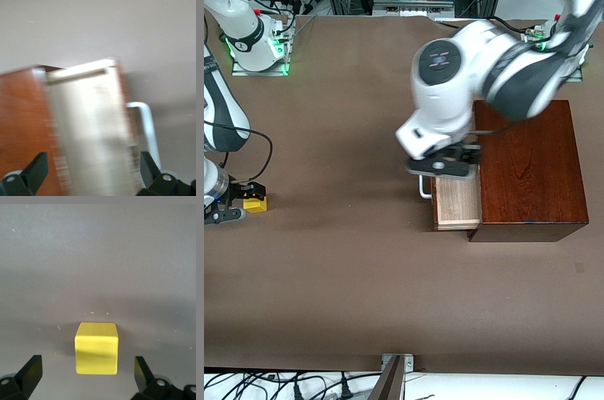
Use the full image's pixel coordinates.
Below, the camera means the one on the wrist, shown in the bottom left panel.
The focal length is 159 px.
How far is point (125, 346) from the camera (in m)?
0.231
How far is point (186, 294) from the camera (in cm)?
21.0
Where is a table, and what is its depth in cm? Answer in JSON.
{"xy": [99, 257], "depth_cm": 20.5}
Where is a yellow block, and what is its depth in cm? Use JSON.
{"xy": [95, 348], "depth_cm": 17.9}
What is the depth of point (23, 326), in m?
0.232
